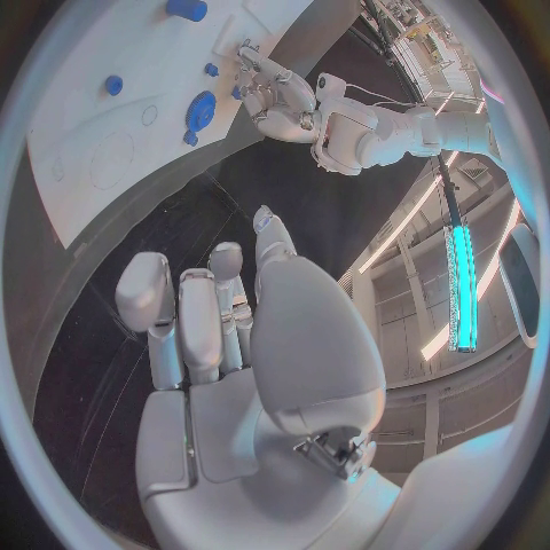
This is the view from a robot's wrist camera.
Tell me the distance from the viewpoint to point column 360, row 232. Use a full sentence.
In this image, the depth of point column 360, row 232 is roughly 1.166 meters.
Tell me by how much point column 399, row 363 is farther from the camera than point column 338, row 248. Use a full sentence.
How much farther point column 399, row 363 is than point column 338, row 248 from the camera: 0.537 meters.
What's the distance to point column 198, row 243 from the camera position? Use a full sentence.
Measured from the camera, point column 198, row 243 is 0.751 meters away.
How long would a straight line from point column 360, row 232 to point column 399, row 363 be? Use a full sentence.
As the crow flies, point column 360, row 232 to point column 399, row 363 is 2.009 meters.
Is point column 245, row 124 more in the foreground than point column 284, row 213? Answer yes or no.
yes
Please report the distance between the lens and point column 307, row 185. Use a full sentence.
Looking through the camera, point column 307, row 185 is about 1.012 meters away.
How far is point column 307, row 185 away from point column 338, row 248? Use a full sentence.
In the real scene, point column 307, row 185 and point column 338, row 248 are separated by 0.516 meters, point to point.
